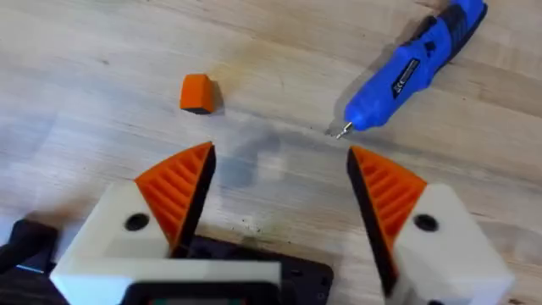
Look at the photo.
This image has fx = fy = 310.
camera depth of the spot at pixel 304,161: 371 millimetres
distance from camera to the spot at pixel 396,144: 378 millimetres
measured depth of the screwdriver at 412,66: 334 millimetres
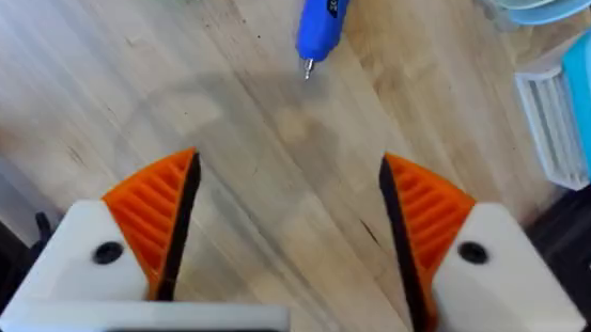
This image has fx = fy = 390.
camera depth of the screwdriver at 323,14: 415 millimetres
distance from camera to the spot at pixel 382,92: 502 millimetres
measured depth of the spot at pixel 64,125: 421 millimetres
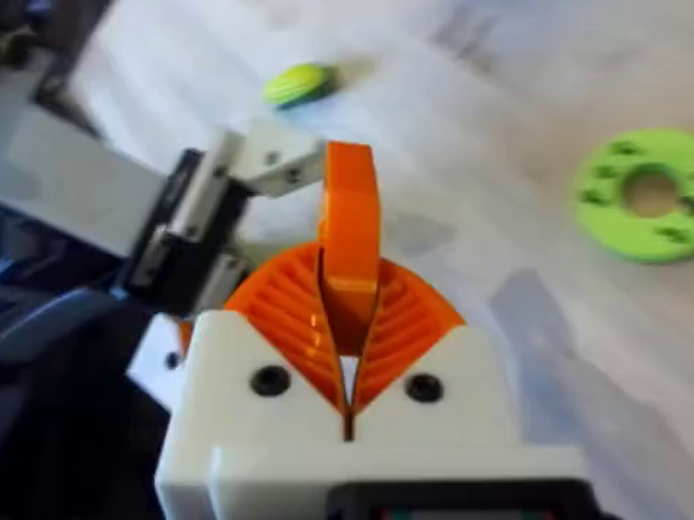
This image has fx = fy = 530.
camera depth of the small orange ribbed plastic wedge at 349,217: 185 millimetres
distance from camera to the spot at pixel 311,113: 544 millimetres
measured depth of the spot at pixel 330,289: 178 millimetres
